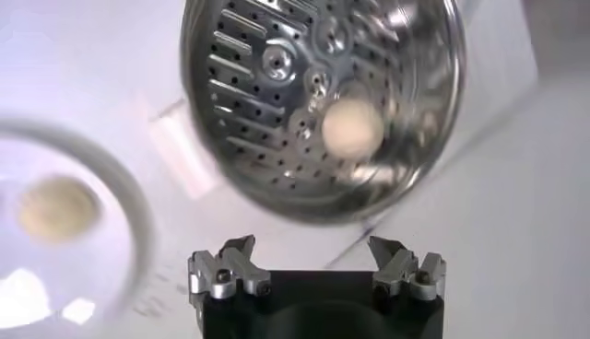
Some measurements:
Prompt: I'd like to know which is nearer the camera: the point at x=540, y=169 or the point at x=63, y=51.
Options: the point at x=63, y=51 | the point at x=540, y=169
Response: the point at x=63, y=51

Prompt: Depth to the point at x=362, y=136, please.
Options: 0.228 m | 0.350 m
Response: 0.350 m

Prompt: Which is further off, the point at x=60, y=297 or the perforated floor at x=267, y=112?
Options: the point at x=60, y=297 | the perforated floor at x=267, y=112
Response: the point at x=60, y=297

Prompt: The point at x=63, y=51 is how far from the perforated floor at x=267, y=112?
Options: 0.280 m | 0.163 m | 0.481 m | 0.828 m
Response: 0.280 m

